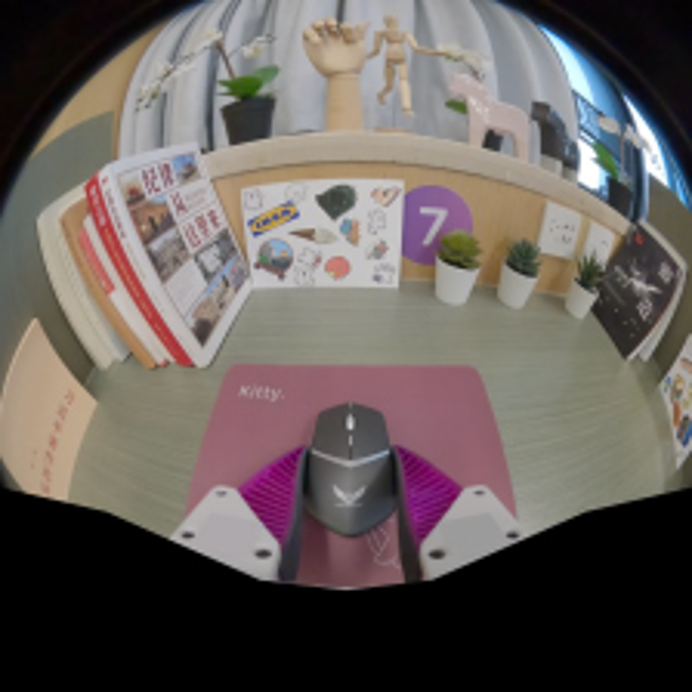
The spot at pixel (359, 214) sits 12.6 in from the camera.
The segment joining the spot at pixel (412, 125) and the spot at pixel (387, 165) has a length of 19.7 in.
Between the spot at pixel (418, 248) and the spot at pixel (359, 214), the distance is 3.8 in.
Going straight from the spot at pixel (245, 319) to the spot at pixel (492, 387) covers 11.9 in.
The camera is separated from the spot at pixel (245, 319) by 13.1 in.
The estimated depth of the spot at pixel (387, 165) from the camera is 11.0 in.
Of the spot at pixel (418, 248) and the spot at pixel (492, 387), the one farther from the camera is the spot at pixel (418, 248).
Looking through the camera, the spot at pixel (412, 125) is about 21.7 in away.
